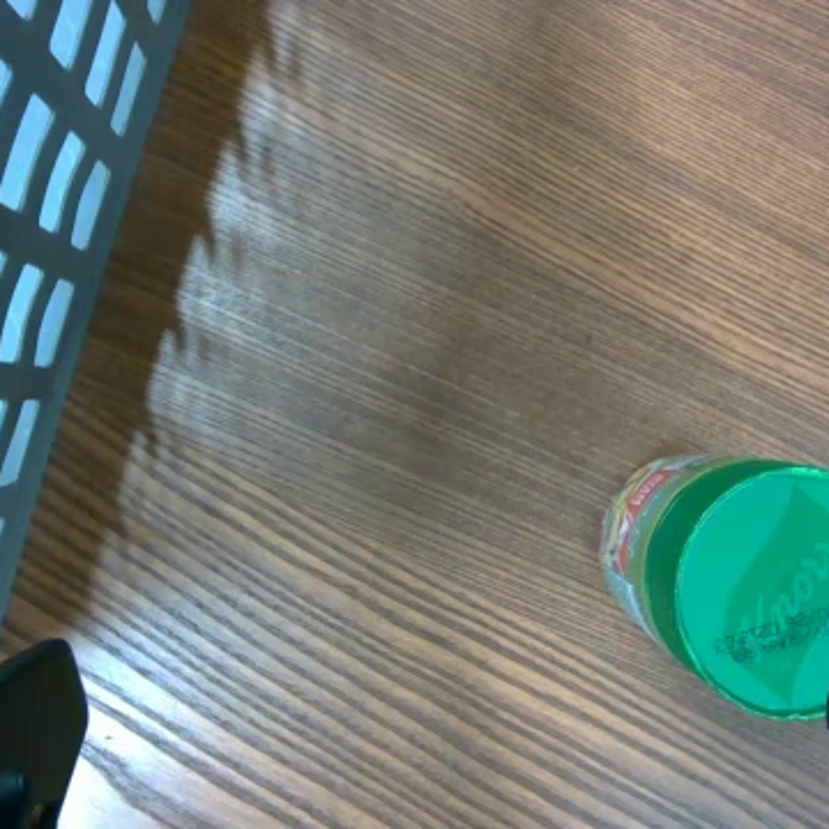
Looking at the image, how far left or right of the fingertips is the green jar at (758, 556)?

Right 77 millimetres.

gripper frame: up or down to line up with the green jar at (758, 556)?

Down.

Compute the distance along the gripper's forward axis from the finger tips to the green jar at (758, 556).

86 millimetres.

